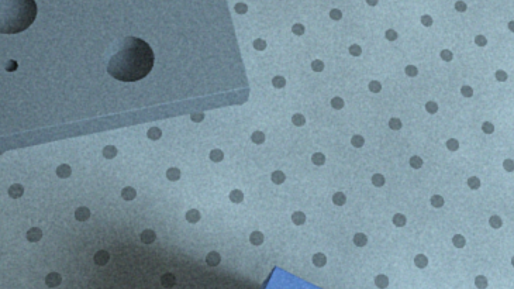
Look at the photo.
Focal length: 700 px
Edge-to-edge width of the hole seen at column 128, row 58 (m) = 0.02
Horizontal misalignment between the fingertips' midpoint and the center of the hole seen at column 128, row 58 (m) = 0.13
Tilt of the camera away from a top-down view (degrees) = 18
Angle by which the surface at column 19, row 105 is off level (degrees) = 0
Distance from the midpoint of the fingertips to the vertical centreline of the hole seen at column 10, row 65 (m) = 0.15
